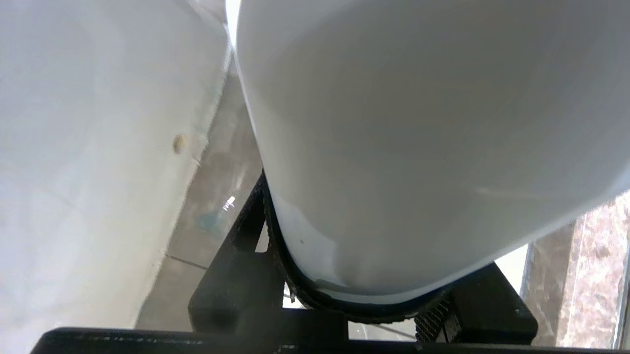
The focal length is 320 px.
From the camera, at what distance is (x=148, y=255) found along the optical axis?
28.0cm

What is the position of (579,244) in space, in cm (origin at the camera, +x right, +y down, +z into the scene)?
(21.5, 5.5, 25.5)

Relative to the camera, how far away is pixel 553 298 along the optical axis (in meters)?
0.25

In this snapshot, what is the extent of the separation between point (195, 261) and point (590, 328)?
327 millimetres

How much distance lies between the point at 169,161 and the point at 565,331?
1.157 feet

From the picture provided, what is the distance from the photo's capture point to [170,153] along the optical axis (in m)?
0.28

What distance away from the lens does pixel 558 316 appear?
24.5cm

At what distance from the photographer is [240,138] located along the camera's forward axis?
12.47 inches

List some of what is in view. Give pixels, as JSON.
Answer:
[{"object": "white bottle", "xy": [423, 148]}]

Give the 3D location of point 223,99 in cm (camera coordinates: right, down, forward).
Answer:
(-9.7, -8.2, 32.8)

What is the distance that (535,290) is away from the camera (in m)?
0.26

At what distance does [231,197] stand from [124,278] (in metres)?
0.11

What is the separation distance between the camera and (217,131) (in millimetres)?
320

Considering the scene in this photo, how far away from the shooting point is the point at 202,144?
0.31 meters

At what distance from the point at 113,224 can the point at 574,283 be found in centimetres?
36.8
